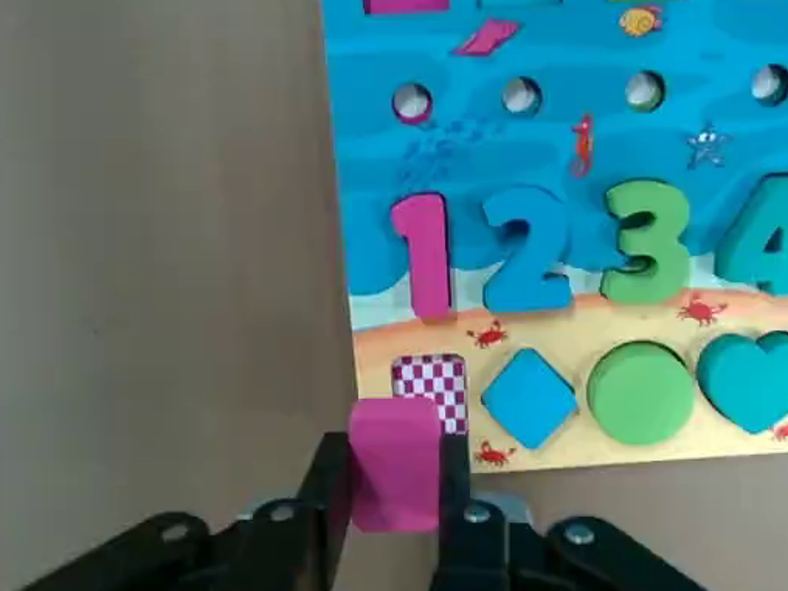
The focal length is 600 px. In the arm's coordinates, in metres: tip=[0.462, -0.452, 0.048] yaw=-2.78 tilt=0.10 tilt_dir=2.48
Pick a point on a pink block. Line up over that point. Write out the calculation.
Pink block: at (393, 433)
Where the gripper would land: (397, 465)
Gap right in the picture ≈ 0.000 m
Gap up in the picture ≈ 0.013 m
Picture right, in the arm's axes = (cos(yaw), sin(yaw)) = (cos(-2.78), sin(-2.78)) = (-0.935, -0.354)
Picture up, in the arm's axes = (-sin(yaw), cos(yaw)) = (0.354, -0.935)
Move = gap right × picture right + gap up × picture up = 0.000 × (-0.935, -0.354) + 0.013 × (0.354, -0.935) = (0.005, -0.012) m
Goal = tip + move = (0.462, -0.452) + (0.005, -0.012) = (0.467, -0.464) m
Length of the move = √(0.005² + (-0.012)²) = 0.013 m
Lined up before moving (within 0.02 m)? 0.013 < 0.02, so yes
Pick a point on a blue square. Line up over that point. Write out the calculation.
Blue square: at (528, 397)
Where the gripper would land: (397, 465)
Gap right in the picture ≈ 0.042 m
Gap up in the picture ≈ -0.001 m
Picture right, in the arm's axes = (cos(yaw), sin(yaw)) = (cos(-2.78), sin(-2.78)) = (-0.935, -0.354)
Picture up, in the arm's axes = (-sin(yaw), cos(yaw)) = (0.354, -0.935)
Move = gap right × picture right + gap up × picture up = 0.042 × (-0.935, -0.354) + (-0.001) × (0.354, -0.935) = (-0.040, -0.014) m
Goal = tip + move = (0.462, -0.452) + (-0.040, -0.014) = (0.422, -0.466) m
Length of the move = √((-0.040)² + (-0.014)²) = 0.042 m
Lined up before moving (within 0.02 m)? 0.042 ≥ 0.02, so no
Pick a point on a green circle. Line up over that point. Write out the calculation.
Green circle: at (641, 390)
Where the gripper would land: (397, 465)
Gap right in the picture ≈ 0.080 m
Gap up in the picture ≈ 0.001 m
Picture right, in the arm's axes = (cos(yaw), sin(yaw)) = (cos(-2.78), sin(-2.78)) = (-0.935, -0.354)
Picture up, in the arm's axes = (-sin(yaw), cos(yaw)) = (0.354, -0.935)
Move = gap right × picture right + gap up × picture up = 0.080 × (-0.935, -0.354) + 0.001 × (0.354, -0.935) = (-0.074, -0.029) m
Goal = tip + move = (0.462, -0.452) + (-0.074, -0.029) = (0.388, -0.481) m
Length of the move = √((-0.074)² + (-0.029)²) = 0.079 m
Lined up before moving (within 0.02 m)? 0.079 ≥ 0.02, so no
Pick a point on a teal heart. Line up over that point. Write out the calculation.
Teal heart: at (756, 382)
Where the gripper would land: (397, 465)
Gap right in the picture ≈ 0.119 m
Gap up in the picture ≈ 0.003 m
Picture right, in the arm's axes = (cos(yaw), sin(yaw)) = (cos(-2.78), sin(-2.78)) = (-0.935, -0.354)
Picture up, in the arm's axes = (-sin(yaw), cos(yaw)) = (0.354, -0.935)
Move = gap right × picture right + gap up × picture up = 0.119 × (-0.935, -0.354) + 0.003 × (0.354, -0.935) = (-0.110, -0.045) m
Goal = tip + move = (0.462, -0.452) + (-0.110, -0.045) = (0.352, -0.497) m
Length of the move = √((-0.110)² + (-0.045)²) = 0.119 m
Lined up before moving (within 0.02 m)? 0.119 ≥ 0.02, so no
